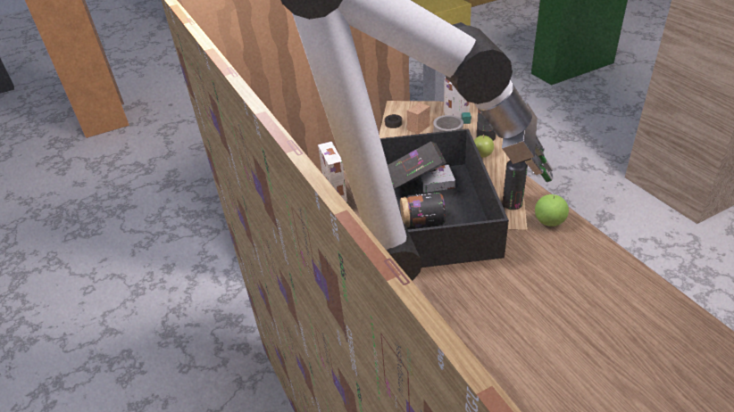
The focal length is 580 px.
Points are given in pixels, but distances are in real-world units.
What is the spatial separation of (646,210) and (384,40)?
1944mm

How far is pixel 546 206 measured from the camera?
56.36 inches

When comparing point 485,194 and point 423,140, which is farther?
point 423,140

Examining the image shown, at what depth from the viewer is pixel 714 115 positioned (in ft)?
6.899

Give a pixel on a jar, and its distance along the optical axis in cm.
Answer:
(423, 210), 144.2 cm

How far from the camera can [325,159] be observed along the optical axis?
1.479m

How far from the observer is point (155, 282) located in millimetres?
2297

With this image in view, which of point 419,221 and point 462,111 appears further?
point 462,111

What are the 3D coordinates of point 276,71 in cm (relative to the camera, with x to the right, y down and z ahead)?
(-28.5, -42.3, 184.1)

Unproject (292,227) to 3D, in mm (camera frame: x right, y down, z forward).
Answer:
(-109, 32, 851)

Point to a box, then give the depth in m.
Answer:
[418, 118], 1.810 m

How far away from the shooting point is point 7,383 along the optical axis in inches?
77.67

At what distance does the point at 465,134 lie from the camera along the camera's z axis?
1633mm

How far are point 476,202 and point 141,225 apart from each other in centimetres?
164.5

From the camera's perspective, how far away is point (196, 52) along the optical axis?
107.6 cm

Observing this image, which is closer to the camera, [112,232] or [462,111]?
[462,111]

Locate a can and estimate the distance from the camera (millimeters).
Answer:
(514,185), 1474 millimeters

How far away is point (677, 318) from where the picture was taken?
1.223 m

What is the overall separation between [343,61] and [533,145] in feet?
1.309

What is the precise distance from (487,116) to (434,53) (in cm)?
17.6
